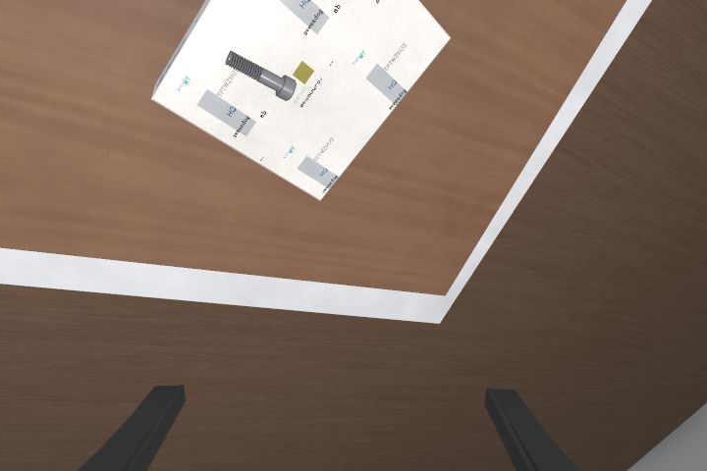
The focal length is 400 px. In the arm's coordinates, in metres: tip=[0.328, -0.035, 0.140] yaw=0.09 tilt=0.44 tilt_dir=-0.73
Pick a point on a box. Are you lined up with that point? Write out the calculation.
Box: at (327, 68)
Spot straight below the gripper: (262, 173)
Offset right in the picture ≈ 0.030 m
Offset up in the picture ≈ 0.058 m
Picture right, in the arm's axes = (cos(yaw), sin(yaw)) = (cos(0.09), sin(0.09)) = (0.996, 0.090)
Picture up, in the arm's axes = (-sin(yaw), cos(yaw)) = (-0.090, 0.996)
Move = offset right * picture right + offset up * picture up = 0.030 * (0.996, 0.090) + 0.058 * (-0.090, 0.996) = (0.025, 0.060) m
Goal = tip + move = (0.328, -0.035) + (0.025, 0.060) = (0.353, 0.025) m
Distance to move = sqrt(0.025^2 + 0.060^2) = 0.065 m
Lined up (within 0.02 m)? 0.065 >= 0.02, so no
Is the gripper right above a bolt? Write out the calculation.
Bolt: at (263, 76)
Spot straight below the gripper: (262, 173)
Offset right in the picture ≈ 0.002 m
Offset up in the picture ≈ 0.057 m
Picture right, in the arm's axes = (cos(yaw), sin(yaw)) = (cos(0.09), sin(0.09)) = (0.996, 0.090)
Picture up, in the arm's axes = (-sin(yaw), cos(yaw)) = (-0.090, 0.996)
Move = offset right * picture right + offset up * picture up = 0.002 * (0.996, 0.090) + 0.057 * (-0.090, 0.996) = (-0.003, 0.057) m
Goal = tip + move = (0.328, -0.035) + (-0.003, 0.057) = (0.325, 0.022) m
Distance to move = sqrt((-0.003)^2 + 0.057^2) = 0.057 m
Lined up (within 0.02 m)? 0.057 >= 0.02, so no
